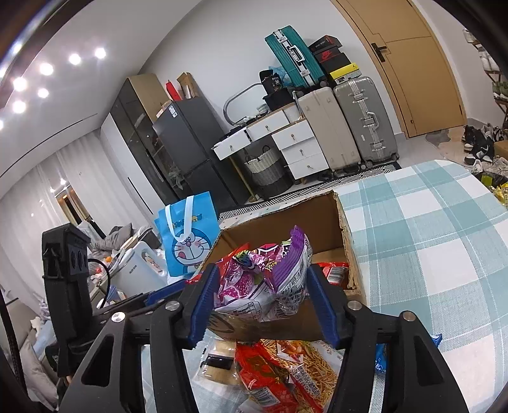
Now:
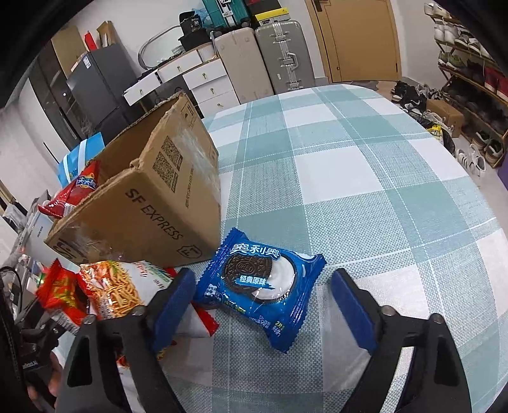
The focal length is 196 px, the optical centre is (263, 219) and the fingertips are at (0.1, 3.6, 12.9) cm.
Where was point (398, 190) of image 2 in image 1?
[487, 278]
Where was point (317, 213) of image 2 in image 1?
[437, 302]
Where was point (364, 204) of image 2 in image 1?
[466, 292]
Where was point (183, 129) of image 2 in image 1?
[349, 234]
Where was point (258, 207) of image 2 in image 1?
[395, 298]
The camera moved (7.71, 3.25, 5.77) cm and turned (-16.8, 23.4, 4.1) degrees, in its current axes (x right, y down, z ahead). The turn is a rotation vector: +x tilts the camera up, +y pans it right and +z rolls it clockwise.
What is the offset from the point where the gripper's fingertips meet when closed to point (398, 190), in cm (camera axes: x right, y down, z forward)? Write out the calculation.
In image 1: (487, 278)
Lens distortion: too large to triangulate
Depth ≈ 14.6 cm
Right of the camera ≈ 12.4 cm
Down from the camera ≈ -2.6 cm
From the fingertips = (right, down, depth) - fingertips = (12.4, -2.6, 14.6) - (0.1, 3.6, 12.9) = (12.3, -6.2, 1.7) cm
Would the fingertips close on that exact spot? no
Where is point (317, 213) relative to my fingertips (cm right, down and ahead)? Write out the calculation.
In image 1: (437, 302)
Lens distortion: too large to triangulate
Depth ≈ 15.9 cm
Right of the camera = (x - centre x) * depth / focal length = (317 - 263) * 15.9 / 196 = 4.4 cm
Down from the camera = (y - centre y) * depth / focal length = (213 - 219) * 15.9 / 196 = -0.5 cm
From the fingertips = (right, down, depth) - fingertips = (4.4, -0.5, 15.9) - (0.1, 3.6, 12.9) = (4.3, -4.1, 3.0) cm
Would the fingertips close on that exact spot? no
